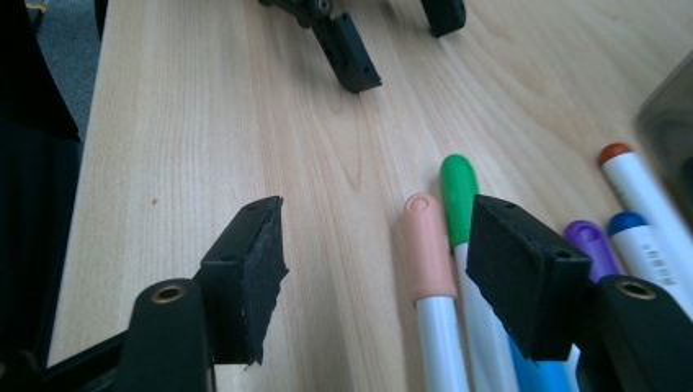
[request] Estimate the pink cap at pixel 424,226's real width, not how big it looks in the image.
[reply] 0.6 in
[request] Depth of the pink-capped marker at pixel 433,291 from the viewer?
1: 2.9 in
2: 10.1 in
3: 5.4 in
[reply] 3
[request] i need the depth for the green cap at pixel 458,178
1: 6.4 in
2: 3.1 in
[reply] 1
